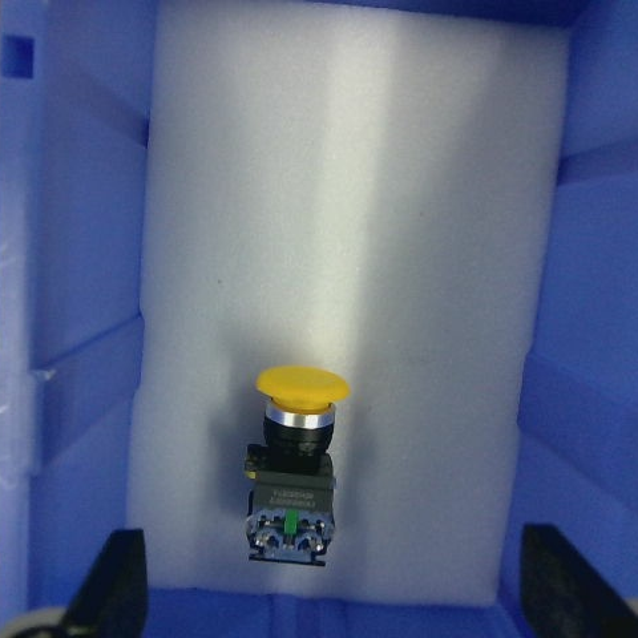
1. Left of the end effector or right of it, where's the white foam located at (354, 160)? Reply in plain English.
With respect to the fingers, the white foam located at (354, 160) is located on the right.
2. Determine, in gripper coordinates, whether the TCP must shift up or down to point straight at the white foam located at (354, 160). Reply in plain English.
For pointing at the white foam located at (354, 160), the required vertical shift in the gripper's frame is up.
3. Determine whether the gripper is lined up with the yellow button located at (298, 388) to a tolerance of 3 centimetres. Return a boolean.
True
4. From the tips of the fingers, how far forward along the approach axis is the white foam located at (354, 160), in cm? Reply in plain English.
The white foam located at (354, 160) lies ahead of the gripper tips, along the gripper axis, by 11.6 centimetres.
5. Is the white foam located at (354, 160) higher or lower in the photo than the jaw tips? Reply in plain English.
In the photo, the white foam located at (354, 160) appears higher than the jaw tips.
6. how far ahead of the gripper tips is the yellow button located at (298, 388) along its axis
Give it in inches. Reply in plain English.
The fingertips would draw even with the yellow button located at (298, 388) after a forward move of 3.7 inches.
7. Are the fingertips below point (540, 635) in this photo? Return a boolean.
False.
